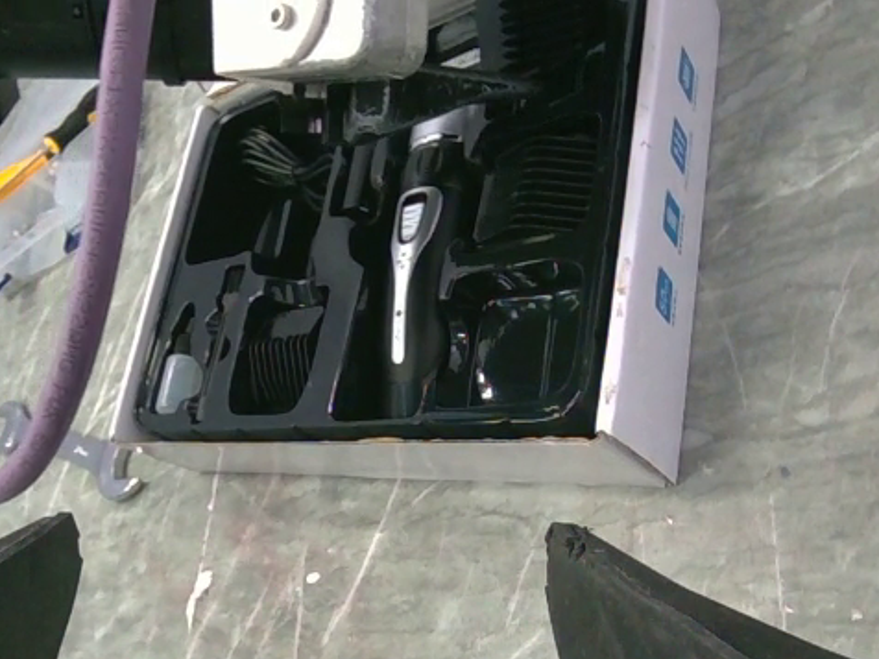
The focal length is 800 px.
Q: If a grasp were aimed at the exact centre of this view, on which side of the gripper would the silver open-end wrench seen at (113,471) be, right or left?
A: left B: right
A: A
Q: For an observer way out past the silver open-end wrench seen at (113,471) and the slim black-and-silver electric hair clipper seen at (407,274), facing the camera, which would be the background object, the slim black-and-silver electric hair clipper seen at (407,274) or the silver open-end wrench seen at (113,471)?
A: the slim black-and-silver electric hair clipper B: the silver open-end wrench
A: A
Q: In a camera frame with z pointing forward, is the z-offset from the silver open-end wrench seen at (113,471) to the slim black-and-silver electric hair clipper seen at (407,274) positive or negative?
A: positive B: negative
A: B
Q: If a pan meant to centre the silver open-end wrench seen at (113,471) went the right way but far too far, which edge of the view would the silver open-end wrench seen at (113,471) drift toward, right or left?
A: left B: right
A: B
